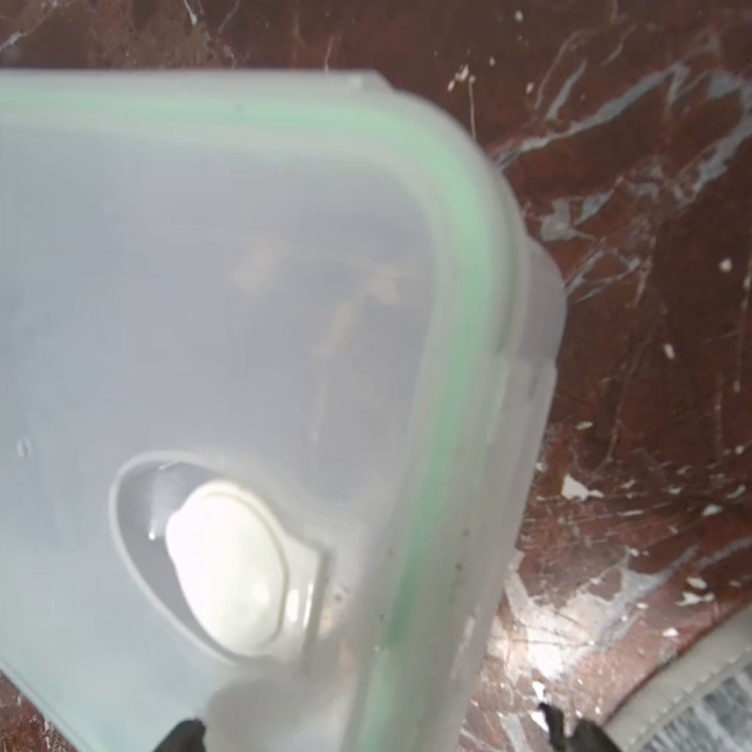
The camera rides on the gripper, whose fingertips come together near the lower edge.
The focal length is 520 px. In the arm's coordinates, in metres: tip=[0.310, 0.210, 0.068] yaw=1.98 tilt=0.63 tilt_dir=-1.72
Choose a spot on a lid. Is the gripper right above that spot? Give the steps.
Lid: at (194, 275)
Where the gripper would land: (383, 742)
Error right in the picture ≈ -0.029 m
Error up in the picture ≈ 0.077 m
Picture right, in the arm's axes = (cos(yaw), sin(yaw)) = (cos(1.98), sin(1.98)) = (-0.398, 0.917)
Picture up, in the arm's axes = (-sin(yaw), cos(yaw)) = (-0.917, -0.398)
Move = error right × picture right + error up × picture up = -0.029 × (-0.398, 0.917) + 0.077 × (-0.917, -0.398) = (-0.059, -0.057) m
Goal = tip + move = (0.310, 0.210) + (-0.059, -0.057) = (0.251, 0.153) m
Length of the move = √((-0.059)² + (-0.057)²) = 0.082 m
Lined up (within 0.02 m)? 0.082 ≥ 0.02, so no
